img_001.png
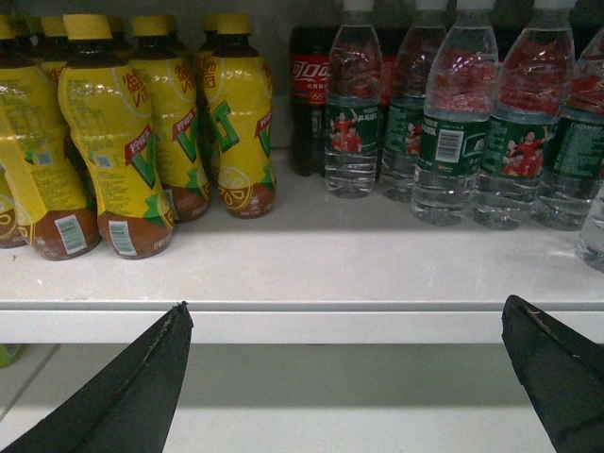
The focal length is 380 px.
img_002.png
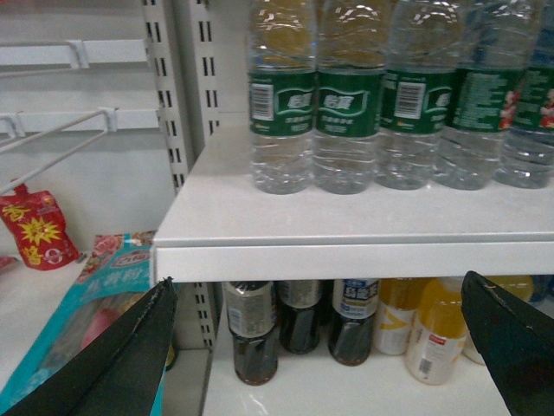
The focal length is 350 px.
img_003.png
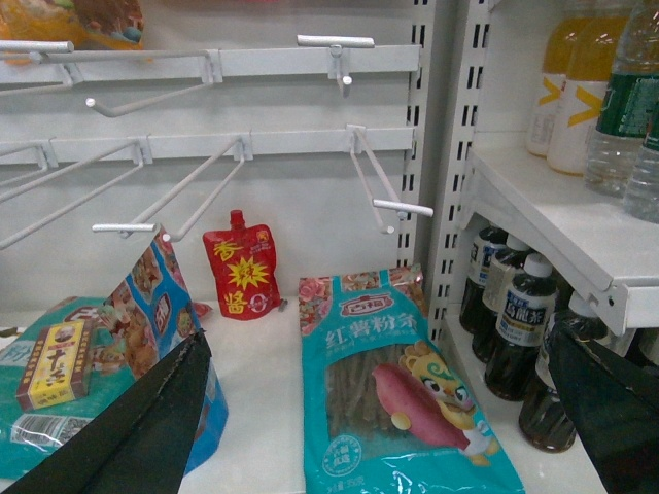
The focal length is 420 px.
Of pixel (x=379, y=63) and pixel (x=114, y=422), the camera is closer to pixel (x=114, y=422).
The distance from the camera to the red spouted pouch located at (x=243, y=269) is 60.6 centimetres.
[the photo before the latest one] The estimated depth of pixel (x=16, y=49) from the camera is 48.2 centimetres.
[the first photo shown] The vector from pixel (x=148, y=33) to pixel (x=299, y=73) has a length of 18.4 centimetres.
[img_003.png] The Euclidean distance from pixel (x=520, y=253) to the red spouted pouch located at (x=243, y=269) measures 38.4 centimetres.
